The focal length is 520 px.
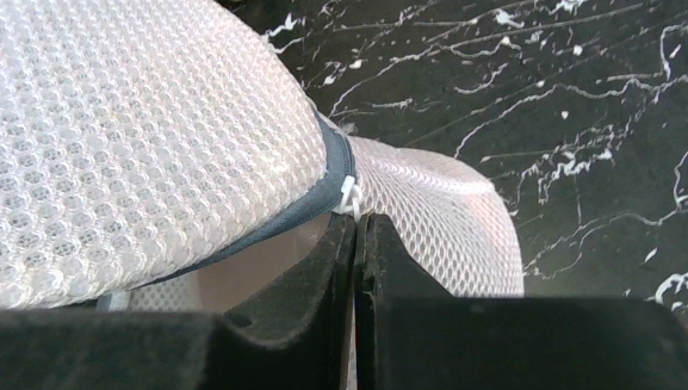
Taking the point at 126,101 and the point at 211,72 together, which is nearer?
the point at 126,101

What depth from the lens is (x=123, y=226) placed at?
0.371 feet

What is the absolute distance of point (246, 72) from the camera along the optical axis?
0.519 feet

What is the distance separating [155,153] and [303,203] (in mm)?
39

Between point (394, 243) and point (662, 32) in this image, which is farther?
point (662, 32)

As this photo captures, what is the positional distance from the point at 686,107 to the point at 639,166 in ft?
0.171

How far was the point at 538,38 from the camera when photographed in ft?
1.127

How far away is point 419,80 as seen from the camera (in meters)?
0.352

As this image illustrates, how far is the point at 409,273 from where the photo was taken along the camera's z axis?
9.5 centimetres

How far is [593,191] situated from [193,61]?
263 mm

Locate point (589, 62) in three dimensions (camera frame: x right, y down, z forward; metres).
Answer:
(0.167, -0.090, 0.334)

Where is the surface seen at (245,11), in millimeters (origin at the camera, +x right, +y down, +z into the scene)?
(-74, -138, 388)

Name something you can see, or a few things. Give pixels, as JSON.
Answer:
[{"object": "lifted mesh lid", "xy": [60, 112]}]

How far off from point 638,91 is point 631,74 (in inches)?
0.50

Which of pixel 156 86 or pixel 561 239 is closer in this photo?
pixel 156 86

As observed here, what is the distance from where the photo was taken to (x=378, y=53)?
14.24 inches

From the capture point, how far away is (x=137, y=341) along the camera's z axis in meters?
0.034

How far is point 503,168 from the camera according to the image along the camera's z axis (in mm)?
329
